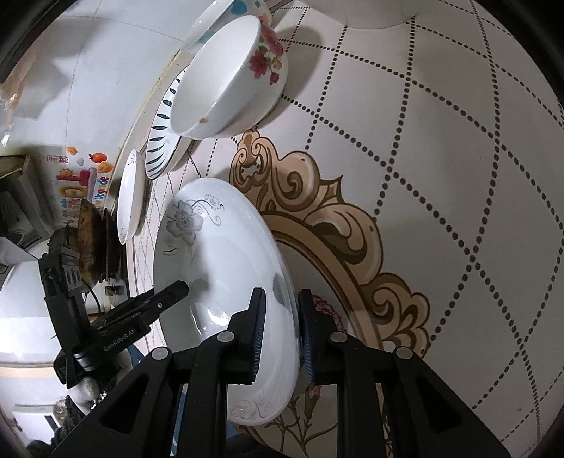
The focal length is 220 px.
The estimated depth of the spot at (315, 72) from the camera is 12.7 centimeters.
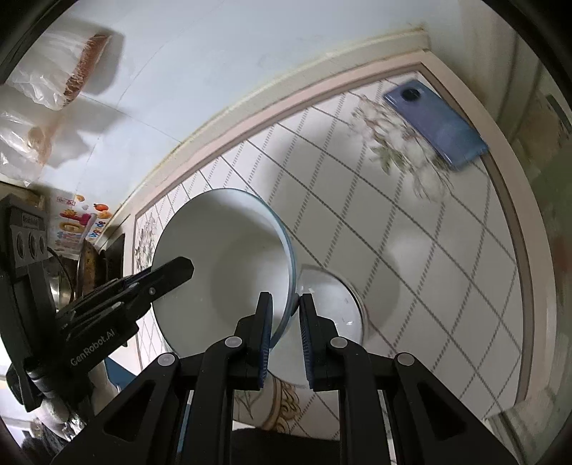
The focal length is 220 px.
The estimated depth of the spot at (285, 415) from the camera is 24.5 centimeters.
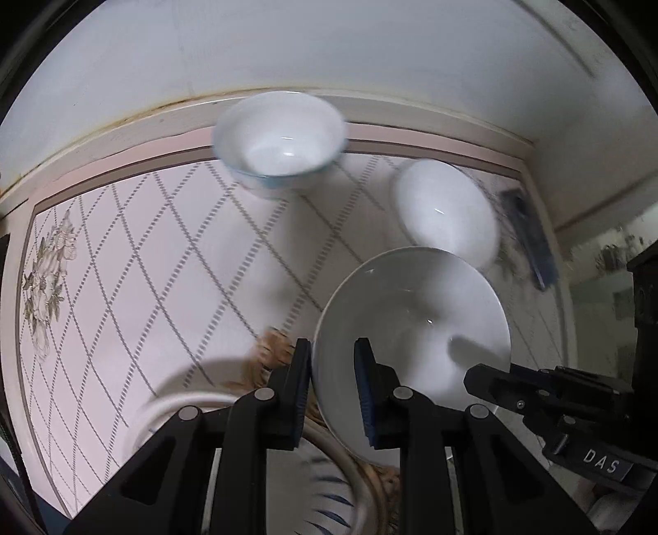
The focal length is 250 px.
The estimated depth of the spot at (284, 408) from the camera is 7.5 centimeters.
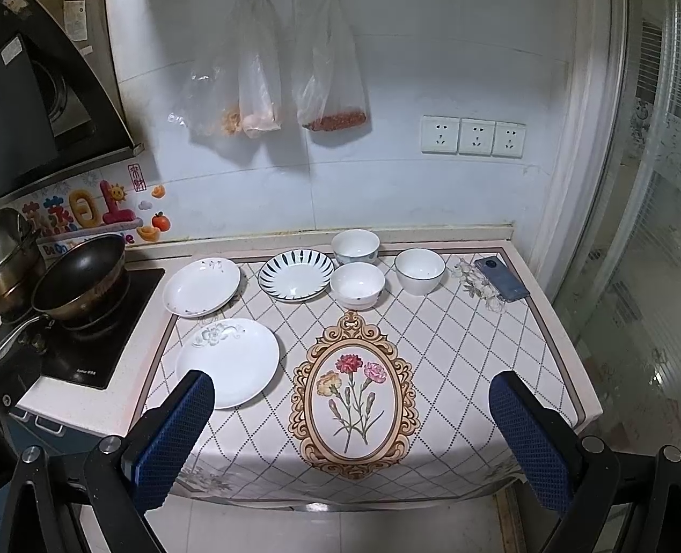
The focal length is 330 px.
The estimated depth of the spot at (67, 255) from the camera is 71.2 centimeters.
